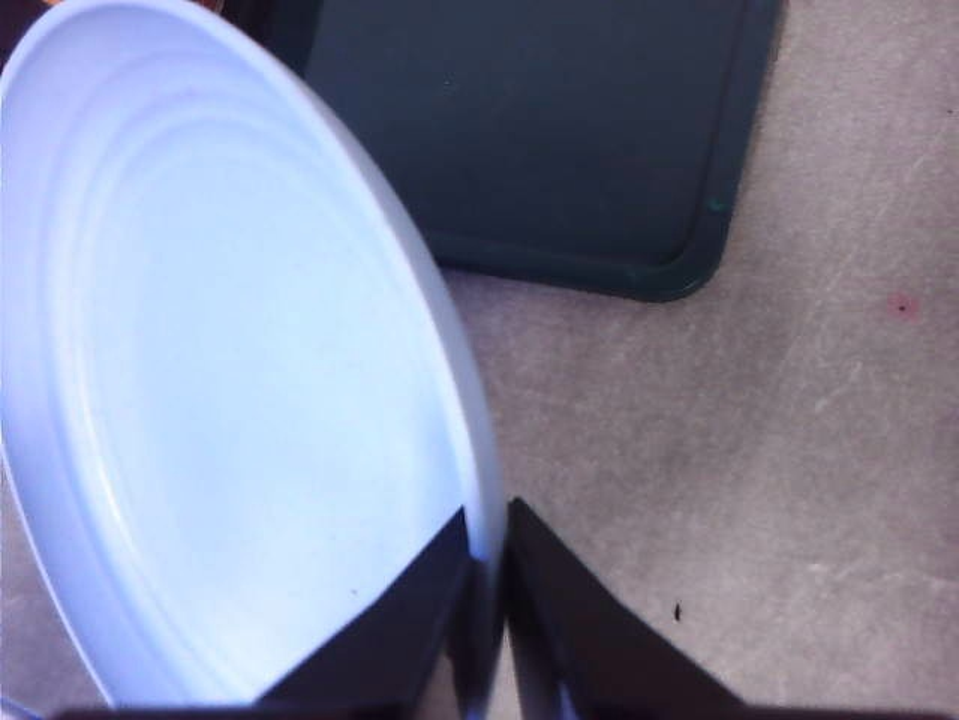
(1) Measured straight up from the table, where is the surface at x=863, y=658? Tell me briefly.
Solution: Its height is 0 millimetres.
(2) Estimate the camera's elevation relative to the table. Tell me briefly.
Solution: The camera is at 266 millimetres.
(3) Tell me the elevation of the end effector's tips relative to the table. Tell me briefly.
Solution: The drop is 144 millimetres.
